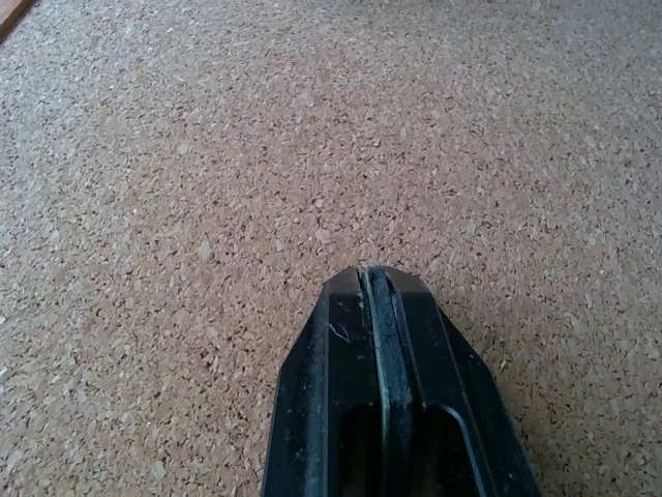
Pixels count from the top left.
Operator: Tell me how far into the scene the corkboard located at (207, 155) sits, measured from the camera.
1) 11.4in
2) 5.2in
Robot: 2
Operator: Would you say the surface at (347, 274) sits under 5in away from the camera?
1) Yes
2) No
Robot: 1
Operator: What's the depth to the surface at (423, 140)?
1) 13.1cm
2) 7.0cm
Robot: 1
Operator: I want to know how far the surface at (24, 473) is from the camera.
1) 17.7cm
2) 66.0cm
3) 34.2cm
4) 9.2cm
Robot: 4
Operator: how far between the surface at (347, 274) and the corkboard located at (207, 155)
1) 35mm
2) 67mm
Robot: 2
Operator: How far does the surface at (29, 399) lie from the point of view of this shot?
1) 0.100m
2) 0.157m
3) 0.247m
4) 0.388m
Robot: 1
